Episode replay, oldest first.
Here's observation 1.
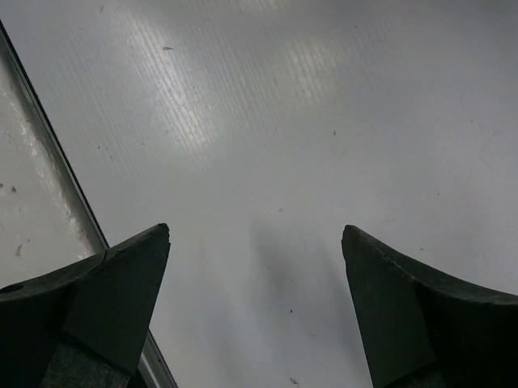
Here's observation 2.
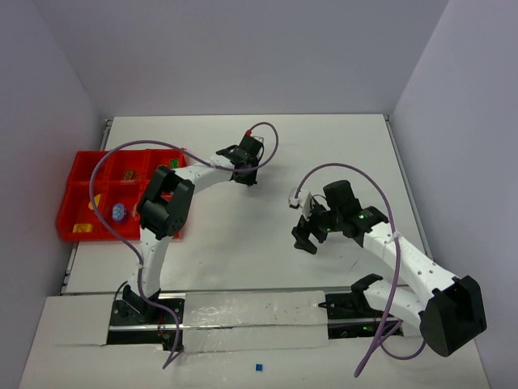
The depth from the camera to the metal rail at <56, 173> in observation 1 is 9.7 inches.
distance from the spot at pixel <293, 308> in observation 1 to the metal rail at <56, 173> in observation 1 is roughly 8.3 inches
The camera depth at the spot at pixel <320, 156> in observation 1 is 9.1 inches.
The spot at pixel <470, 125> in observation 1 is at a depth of 8.7 inches.
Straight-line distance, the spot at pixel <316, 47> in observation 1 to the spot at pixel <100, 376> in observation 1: 8.8 inches.
